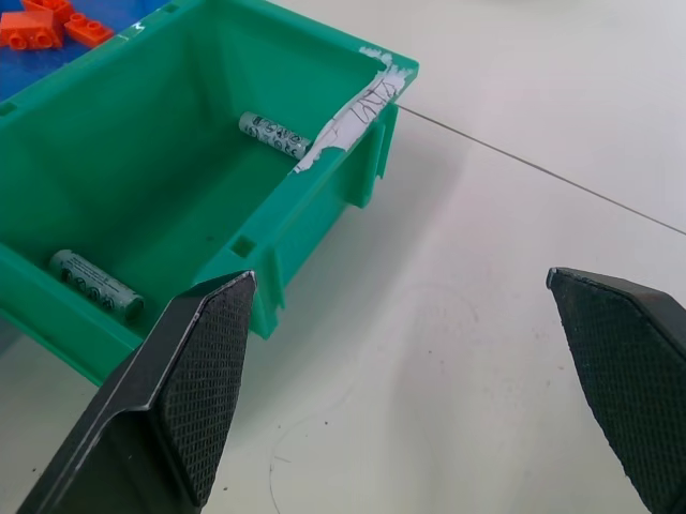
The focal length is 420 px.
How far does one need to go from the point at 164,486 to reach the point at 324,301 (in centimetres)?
14.6

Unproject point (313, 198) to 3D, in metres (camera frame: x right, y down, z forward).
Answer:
(-0.010, -0.025, 0.181)

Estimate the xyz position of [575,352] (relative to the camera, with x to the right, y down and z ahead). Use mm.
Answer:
(51, 21, 91)

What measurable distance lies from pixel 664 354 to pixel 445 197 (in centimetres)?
19.0

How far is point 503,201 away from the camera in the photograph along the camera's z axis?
250mm

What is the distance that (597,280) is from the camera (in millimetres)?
87

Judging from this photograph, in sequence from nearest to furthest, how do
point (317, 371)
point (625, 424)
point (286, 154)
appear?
point (625, 424)
point (317, 371)
point (286, 154)

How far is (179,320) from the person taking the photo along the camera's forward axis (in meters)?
0.072

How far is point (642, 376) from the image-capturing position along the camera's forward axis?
70mm

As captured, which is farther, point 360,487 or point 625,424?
point 360,487

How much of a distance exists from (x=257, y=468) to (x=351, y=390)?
4.9 centimetres

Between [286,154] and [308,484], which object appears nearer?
[308,484]

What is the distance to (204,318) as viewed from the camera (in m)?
0.073

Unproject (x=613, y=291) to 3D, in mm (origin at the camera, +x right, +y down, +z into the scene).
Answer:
(52, 7, 79)

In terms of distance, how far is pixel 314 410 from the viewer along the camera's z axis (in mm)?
178

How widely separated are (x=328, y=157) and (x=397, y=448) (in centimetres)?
12.2

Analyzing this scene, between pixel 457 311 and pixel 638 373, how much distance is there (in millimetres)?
138

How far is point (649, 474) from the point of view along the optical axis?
0.222 ft

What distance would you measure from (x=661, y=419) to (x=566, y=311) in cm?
3.1

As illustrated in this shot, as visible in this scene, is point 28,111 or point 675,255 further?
point 675,255

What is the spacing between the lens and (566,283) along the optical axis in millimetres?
95

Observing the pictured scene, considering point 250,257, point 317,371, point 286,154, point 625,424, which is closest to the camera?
point 625,424

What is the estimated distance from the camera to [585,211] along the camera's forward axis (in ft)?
0.825
